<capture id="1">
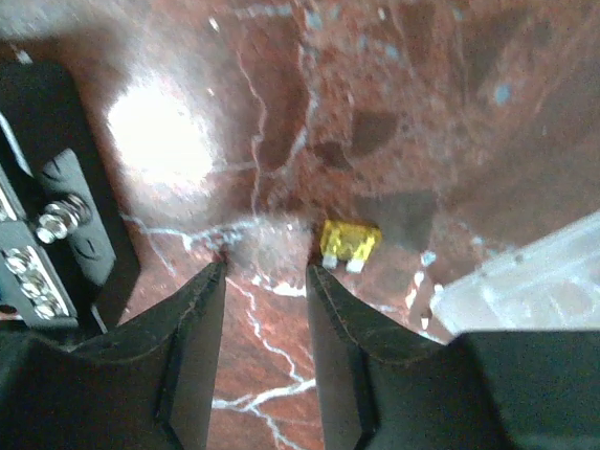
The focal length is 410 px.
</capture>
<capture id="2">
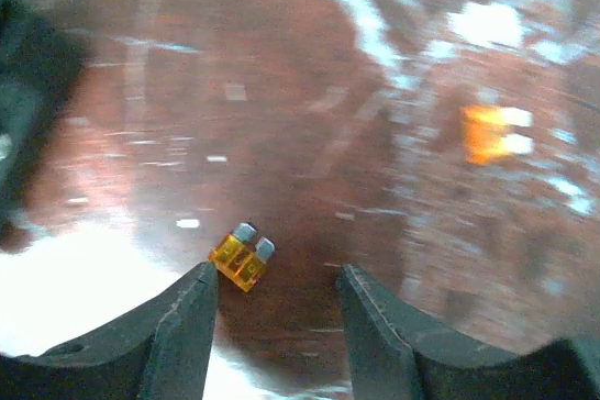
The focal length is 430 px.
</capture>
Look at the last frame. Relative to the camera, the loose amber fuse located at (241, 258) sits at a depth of 15 cm.
